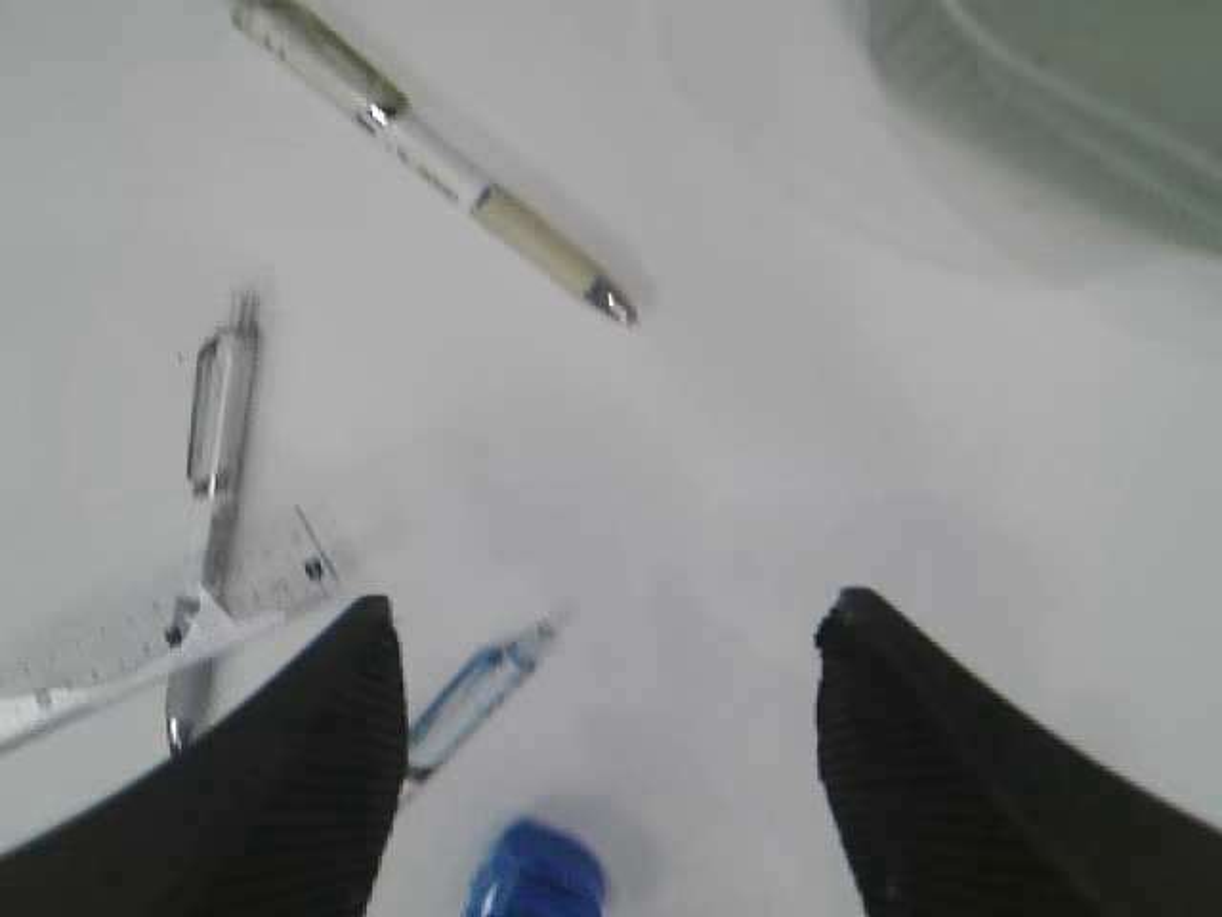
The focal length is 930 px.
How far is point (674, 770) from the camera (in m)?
0.29
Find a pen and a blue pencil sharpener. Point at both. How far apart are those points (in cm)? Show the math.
Pen: pixel (384, 115), depth ≈ 26.0 cm
Blue pencil sharpener: pixel (537, 874), depth ≈ 28.0 cm
Gap in the image plane ≈ 22.2 cm
Depth gap = 28.0 − 26.0 = 2.0 cm
Straight-line distance = √(gap in the image plane² + depth gap²) = √(22.2² + 2.0²) = 22.3 cm
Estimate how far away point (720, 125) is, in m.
0.27
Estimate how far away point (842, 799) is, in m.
0.11
